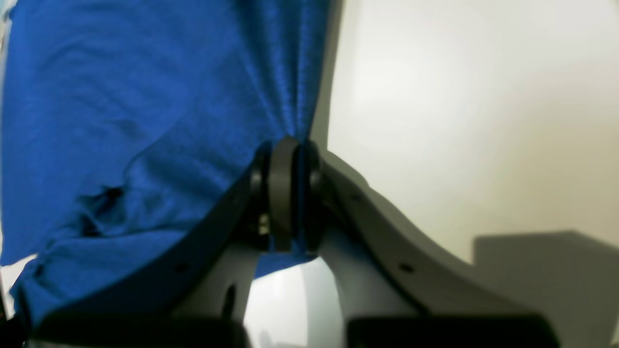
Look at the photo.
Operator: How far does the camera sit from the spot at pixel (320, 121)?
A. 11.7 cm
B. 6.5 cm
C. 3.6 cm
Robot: A
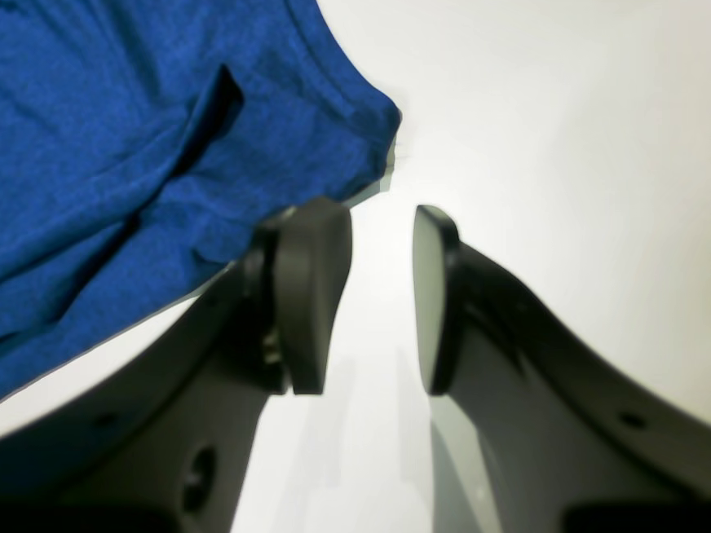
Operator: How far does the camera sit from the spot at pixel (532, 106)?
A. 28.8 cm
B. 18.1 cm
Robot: B
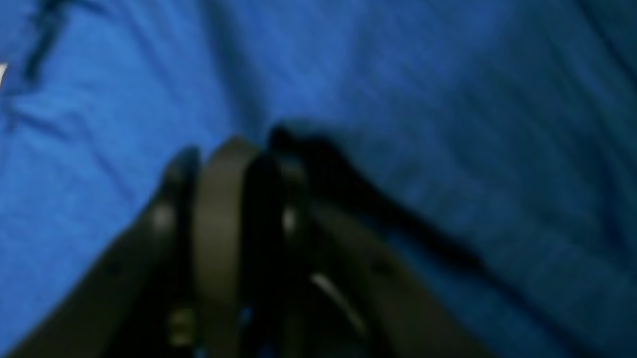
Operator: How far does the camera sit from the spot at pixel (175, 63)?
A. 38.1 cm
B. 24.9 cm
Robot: B
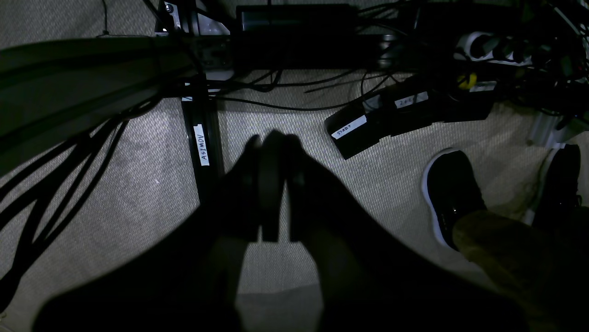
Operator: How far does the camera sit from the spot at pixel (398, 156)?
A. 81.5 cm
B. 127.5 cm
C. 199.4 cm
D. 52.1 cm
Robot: D
